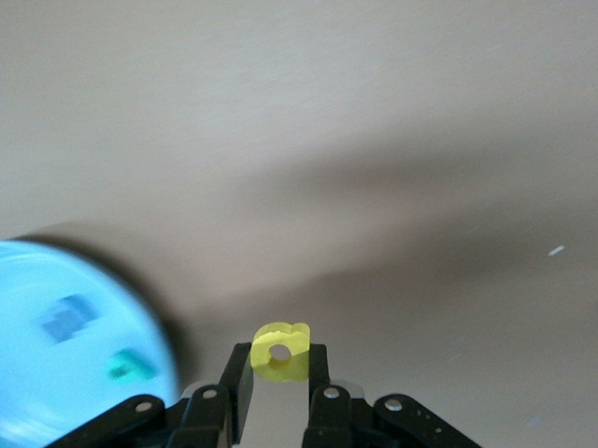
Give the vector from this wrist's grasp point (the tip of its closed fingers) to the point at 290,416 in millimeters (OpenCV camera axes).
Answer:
(1, 79, 106)

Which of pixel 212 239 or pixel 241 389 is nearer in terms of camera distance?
pixel 241 389

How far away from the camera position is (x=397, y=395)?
4.38 inches

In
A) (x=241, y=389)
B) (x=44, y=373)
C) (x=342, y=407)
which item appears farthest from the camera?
(x=44, y=373)

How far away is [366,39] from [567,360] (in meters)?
0.24

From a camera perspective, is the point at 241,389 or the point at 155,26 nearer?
the point at 241,389

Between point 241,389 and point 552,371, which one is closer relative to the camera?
point 241,389

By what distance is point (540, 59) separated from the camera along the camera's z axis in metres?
0.19

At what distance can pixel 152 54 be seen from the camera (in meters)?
0.21

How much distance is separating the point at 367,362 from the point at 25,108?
27.8cm

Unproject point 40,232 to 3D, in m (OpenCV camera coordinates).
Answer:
(-0.180, 0.003, 0.247)

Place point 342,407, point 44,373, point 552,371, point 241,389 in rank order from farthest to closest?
point 44,373 > point 552,371 > point 241,389 > point 342,407

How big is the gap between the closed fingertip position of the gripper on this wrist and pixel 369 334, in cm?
10.0

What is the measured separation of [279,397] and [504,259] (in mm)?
182

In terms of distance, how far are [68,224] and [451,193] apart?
250mm

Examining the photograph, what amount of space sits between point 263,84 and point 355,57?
0.178ft

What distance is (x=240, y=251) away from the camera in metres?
0.24

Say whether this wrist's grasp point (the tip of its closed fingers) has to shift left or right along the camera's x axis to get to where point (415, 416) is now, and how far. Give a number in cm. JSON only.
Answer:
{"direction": "right", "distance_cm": 4.3}

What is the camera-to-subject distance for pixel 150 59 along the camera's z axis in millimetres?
211

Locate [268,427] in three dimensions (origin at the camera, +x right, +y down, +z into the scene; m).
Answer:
(-0.025, 0.153, 0.274)

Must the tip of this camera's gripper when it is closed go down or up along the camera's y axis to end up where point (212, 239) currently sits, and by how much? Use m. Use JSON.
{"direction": "up", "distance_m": 0.055}

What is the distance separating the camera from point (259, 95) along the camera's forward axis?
0.692 feet

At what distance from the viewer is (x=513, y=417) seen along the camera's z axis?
0.25 m

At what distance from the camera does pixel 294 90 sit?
0.684 ft

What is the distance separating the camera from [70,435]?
97 mm

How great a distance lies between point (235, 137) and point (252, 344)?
12.6 centimetres

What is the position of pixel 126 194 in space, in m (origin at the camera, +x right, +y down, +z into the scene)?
(-0.114, -0.022, 0.234)
